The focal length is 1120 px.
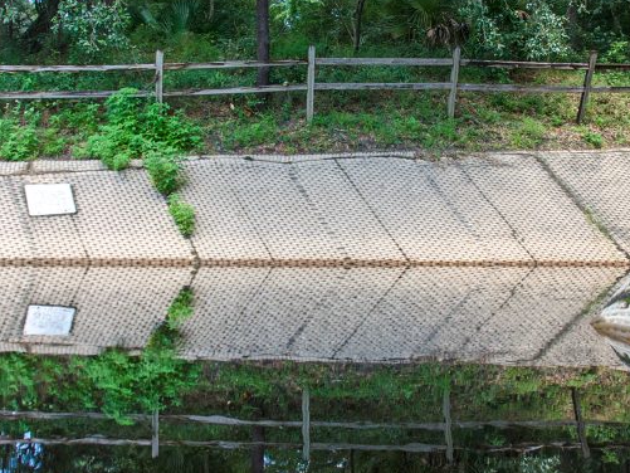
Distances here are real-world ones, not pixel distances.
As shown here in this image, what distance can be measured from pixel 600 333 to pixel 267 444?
4170 millimetres

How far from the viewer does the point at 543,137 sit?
16.6 m

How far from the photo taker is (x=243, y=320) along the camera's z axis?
32.4 ft

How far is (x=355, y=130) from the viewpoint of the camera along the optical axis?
16189 millimetres

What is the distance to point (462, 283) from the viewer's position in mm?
12334

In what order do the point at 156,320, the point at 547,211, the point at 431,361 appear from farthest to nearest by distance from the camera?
1. the point at 547,211
2. the point at 156,320
3. the point at 431,361

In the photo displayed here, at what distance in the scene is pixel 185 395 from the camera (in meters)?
7.23

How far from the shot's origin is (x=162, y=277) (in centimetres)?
1267

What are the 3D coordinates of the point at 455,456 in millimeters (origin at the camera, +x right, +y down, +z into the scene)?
(769, 1198, 6100)

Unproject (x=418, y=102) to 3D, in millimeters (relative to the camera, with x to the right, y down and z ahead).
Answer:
(1582, -2056, 17103)

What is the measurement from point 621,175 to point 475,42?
3432mm

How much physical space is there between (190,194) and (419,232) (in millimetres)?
3013

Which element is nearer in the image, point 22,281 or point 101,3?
point 22,281

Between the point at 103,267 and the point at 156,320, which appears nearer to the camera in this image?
the point at 156,320

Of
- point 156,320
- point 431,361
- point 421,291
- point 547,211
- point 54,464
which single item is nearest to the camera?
point 54,464

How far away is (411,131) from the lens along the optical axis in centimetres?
1619

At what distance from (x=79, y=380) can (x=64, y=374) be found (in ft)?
0.72

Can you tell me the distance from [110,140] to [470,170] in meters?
4.98

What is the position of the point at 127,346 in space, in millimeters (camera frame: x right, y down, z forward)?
(-1456, 855, 8685)

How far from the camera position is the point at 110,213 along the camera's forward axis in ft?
46.4

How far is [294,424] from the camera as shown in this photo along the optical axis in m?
6.75

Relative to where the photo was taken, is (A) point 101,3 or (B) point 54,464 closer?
(B) point 54,464

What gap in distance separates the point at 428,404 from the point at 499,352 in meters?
1.47
